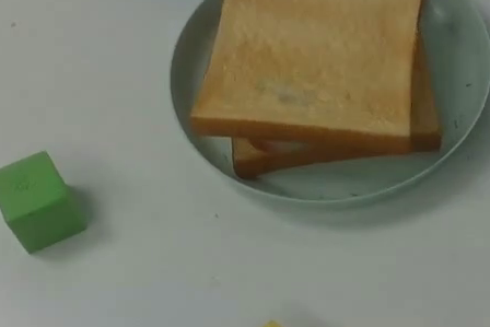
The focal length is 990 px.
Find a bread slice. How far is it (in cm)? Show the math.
Location: (305, 82)
Edge pixels: (212, 52), (412, 68)
Size in pixels = sqrt((412 - 212)**2 + (68 - 52)**2) = 201 px
Real size ~ 10.9 cm
Depth = focal length * real size / size in pixels = 990 * 10.9 / 201 = 53.7 cm
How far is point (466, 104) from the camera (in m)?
0.57
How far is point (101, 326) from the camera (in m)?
0.53
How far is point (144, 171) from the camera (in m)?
0.57
